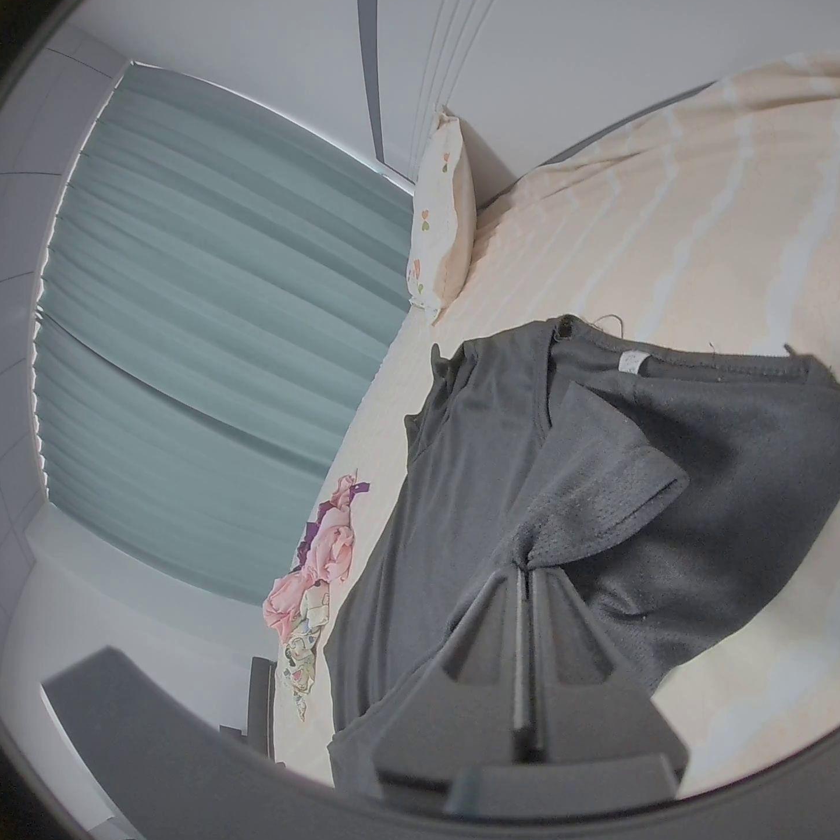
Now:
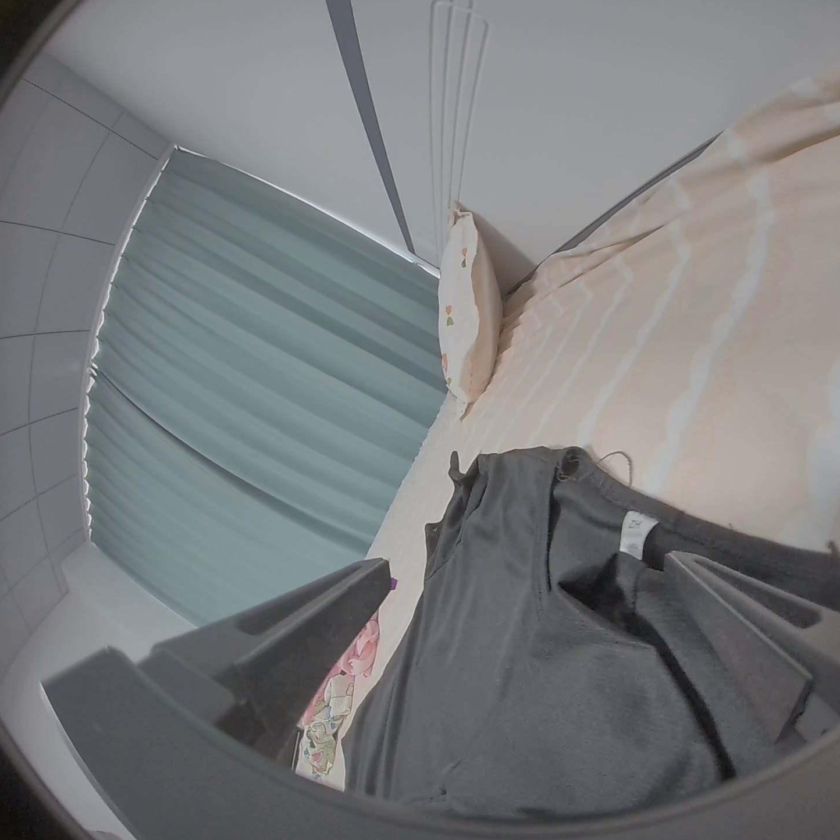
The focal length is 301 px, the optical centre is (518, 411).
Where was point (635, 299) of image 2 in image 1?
[623, 206]
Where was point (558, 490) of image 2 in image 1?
[556, 349]
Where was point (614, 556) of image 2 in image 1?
[612, 386]
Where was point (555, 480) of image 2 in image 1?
[553, 340]
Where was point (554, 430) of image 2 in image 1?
[544, 310]
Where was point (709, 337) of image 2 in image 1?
[690, 231]
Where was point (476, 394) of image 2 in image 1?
[449, 299]
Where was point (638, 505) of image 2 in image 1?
[631, 348]
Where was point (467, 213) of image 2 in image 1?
[454, 118]
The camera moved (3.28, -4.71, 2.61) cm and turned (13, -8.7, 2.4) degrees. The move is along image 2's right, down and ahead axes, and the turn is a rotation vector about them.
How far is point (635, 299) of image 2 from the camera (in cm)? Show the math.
In image 1: (623, 206)
Lens distortion: too large to triangulate
Estimated depth ≈ 24.8 cm
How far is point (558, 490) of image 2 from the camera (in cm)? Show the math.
In image 1: (556, 349)
Lens distortion: small
Corrected for the turn = (556, 349) rotated by (-13, 8.7, -2.4) degrees = (601, 415)
Disparity in y = 415 - 490 = -75 px
Pixels from centre = 415 - 411 = 4 px
Depth = (focal length * move down - pixels from centre * move ahead) / disparity = (301 * (-4.71) - 4 * 2.61) / (-75) = (-1417.71 - 10.44) / (-75) = -1428.15 / (-75) = 19.0 cm
